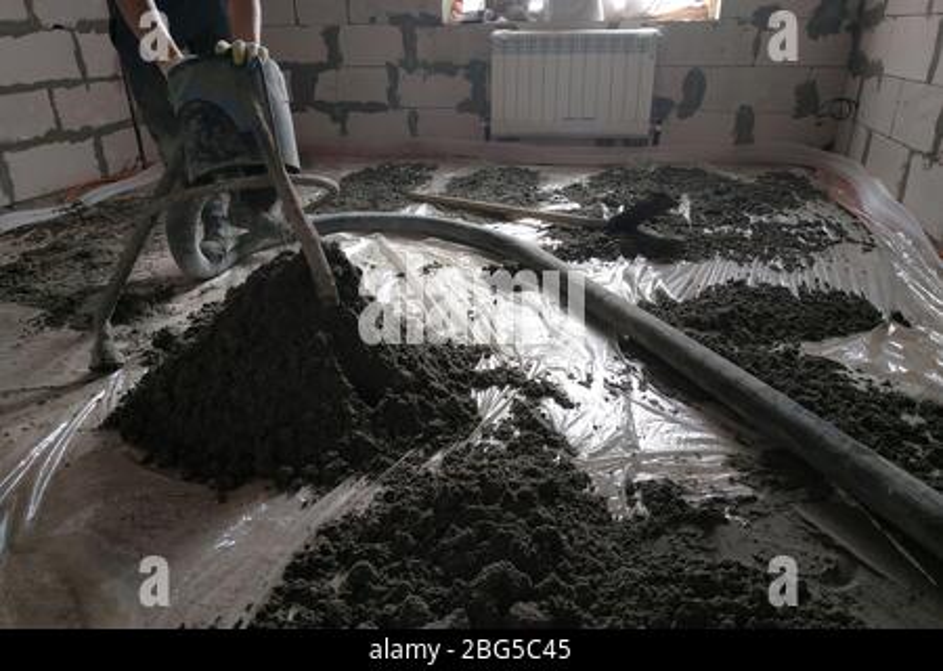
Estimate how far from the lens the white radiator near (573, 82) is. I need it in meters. Close to 4.923 m.
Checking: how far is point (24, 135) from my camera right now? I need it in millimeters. Close to 4234 mm.
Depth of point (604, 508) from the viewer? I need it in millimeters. It's about 2105 mm away.
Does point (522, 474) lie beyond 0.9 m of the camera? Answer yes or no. yes
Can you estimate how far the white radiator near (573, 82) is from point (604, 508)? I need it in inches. Roughly 134.0 in.
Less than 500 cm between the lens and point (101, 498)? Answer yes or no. yes
